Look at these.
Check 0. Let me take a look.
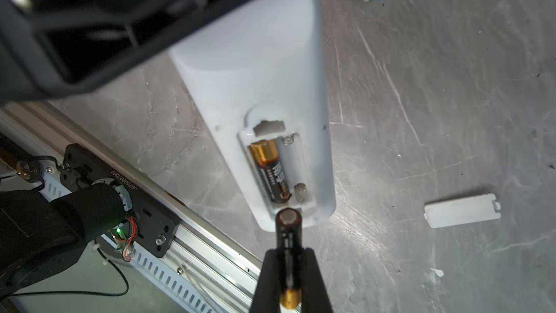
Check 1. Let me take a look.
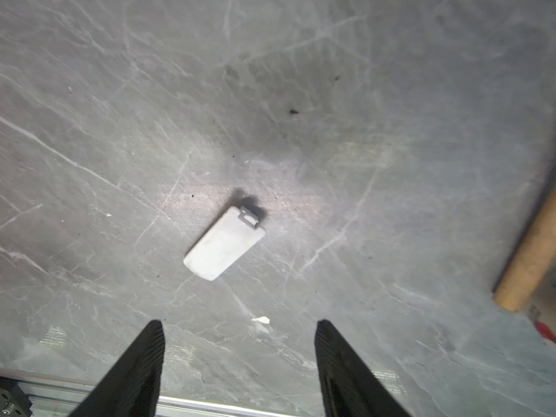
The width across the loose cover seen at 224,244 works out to 3 cm.
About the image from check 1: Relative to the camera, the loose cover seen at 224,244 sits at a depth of 14 cm.
